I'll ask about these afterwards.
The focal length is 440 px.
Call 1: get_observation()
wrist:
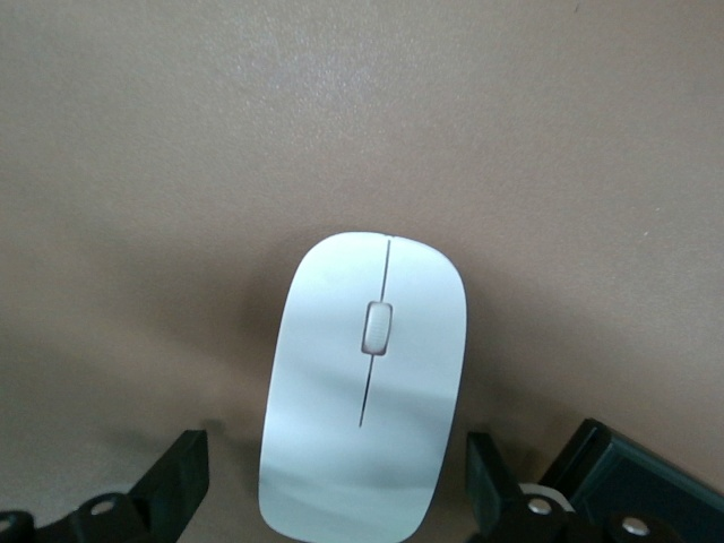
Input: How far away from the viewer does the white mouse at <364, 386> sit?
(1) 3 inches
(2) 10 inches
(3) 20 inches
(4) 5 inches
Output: 4
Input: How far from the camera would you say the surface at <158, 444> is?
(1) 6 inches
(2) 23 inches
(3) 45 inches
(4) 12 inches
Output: 1
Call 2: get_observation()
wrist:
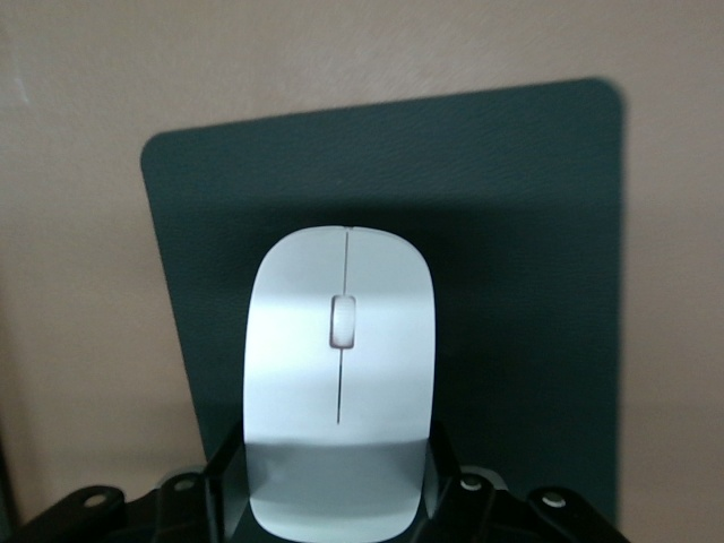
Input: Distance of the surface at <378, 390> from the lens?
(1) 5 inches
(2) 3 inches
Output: 1
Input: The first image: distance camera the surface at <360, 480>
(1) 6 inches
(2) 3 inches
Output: 1
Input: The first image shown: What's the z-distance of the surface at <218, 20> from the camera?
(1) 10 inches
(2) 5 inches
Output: 2
